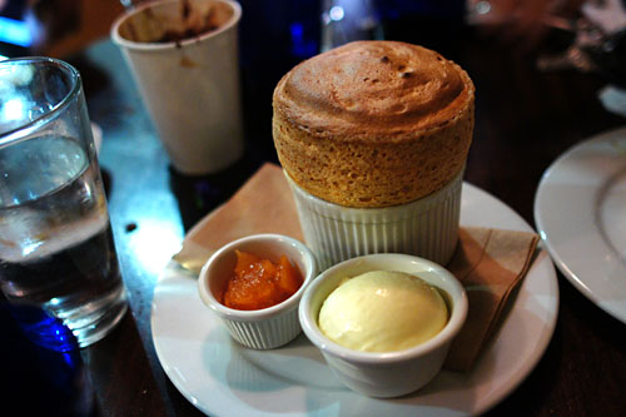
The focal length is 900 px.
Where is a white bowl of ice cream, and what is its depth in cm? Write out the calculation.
Location: (383, 321)
Endpoints: (302, 324), (465, 317)
Apparent size = √((465 − 302)² + (324 − 317)²) = 163 px
Real size ≈ 7.7 cm
Distance = focal length × real size ÷ apparent size = 900 × 7.7 ÷ 163 = 42.5 cm
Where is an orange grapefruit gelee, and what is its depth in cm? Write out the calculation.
Location: (261, 282)
Endpoints: (224, 291), (301, 274)
Apparent size = √((301 − 224)² + (291 − 274)²) = 79 px
Real size ≈ 4.1 cm
Distance = focal length × real size ÷ apparent size = 900 × 4.1 ÷ 79 = 46.7 cm
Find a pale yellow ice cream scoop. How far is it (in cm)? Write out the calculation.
Location: (383, 312)
Endpoints: (318, 317), (447, 308)
Apparent size = √((447 − 318)² + (317 − 308)²) = 129 px
Real size ≈ 6.2 cm
Distance = focal length × real size ÷ apparent size = 900 × 6.2 ÷ 129 = 43.3 cm
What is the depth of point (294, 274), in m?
0.481
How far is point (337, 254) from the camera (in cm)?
49.7
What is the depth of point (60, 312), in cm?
48.3
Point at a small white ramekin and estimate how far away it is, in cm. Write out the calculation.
Location: (381, 226)
Endpoints: (302, 228), (457, 224)
Apparent size = √((457 − 302)² + (228 − 224)²) = 155 px
Real size ≈ 8.3 cm
Distance = focal length × real size ÷ apparent size = 900 × 8.3 ÷ 155 = 48.2 cm
